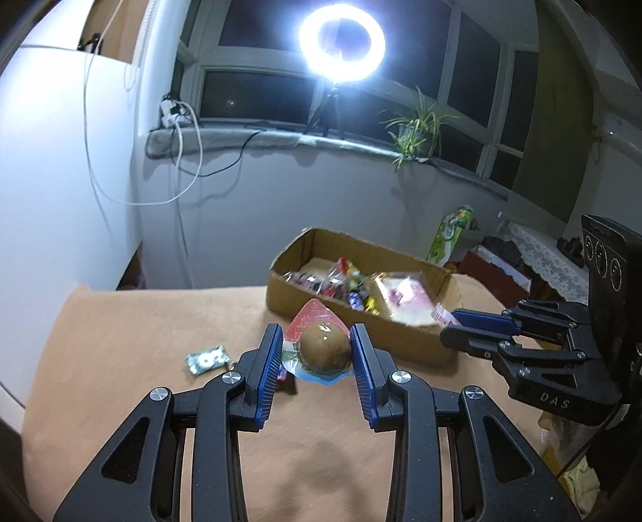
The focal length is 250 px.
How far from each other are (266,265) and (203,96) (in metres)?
1.059

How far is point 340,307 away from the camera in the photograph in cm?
26.9

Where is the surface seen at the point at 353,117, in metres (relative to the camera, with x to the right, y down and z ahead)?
(0.227, -0.918, 1.313)

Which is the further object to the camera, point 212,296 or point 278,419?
point 212,296

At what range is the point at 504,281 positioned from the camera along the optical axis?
2.345 ft

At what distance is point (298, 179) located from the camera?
2.232ft

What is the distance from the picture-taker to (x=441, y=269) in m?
0.380

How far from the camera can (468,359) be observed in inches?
11.76

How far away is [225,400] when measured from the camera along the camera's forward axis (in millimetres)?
66

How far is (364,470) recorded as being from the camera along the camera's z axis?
0.548 feet

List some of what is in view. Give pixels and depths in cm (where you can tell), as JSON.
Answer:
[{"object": "brown wrapped snack", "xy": [324, 348], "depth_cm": 10.7}, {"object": "glowing ring light", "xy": [341, 43]}]

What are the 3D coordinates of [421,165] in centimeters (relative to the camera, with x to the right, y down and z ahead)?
(36.9, -35.6, 76.0)

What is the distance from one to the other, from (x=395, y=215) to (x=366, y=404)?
33.82 inches

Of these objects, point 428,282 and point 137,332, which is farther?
point 428,282

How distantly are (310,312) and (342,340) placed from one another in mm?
29

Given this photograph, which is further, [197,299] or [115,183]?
[115,183]

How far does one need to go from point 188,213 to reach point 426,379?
69.6 centimetres

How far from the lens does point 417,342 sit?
0.262 meters
